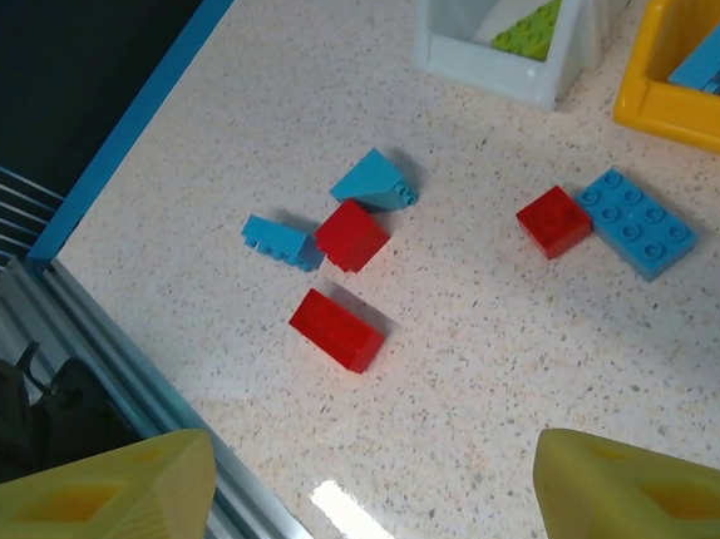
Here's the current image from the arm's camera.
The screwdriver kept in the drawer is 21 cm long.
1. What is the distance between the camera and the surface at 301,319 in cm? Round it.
35 cm
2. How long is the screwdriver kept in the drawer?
21 cm
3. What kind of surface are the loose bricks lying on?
They are lying on a pale, speckled tabletop.
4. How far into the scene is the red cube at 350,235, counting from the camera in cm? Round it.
35 cm
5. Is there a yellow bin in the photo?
Yes, there is a yellow bin in the photo.
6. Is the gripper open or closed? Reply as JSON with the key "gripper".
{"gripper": "open"}
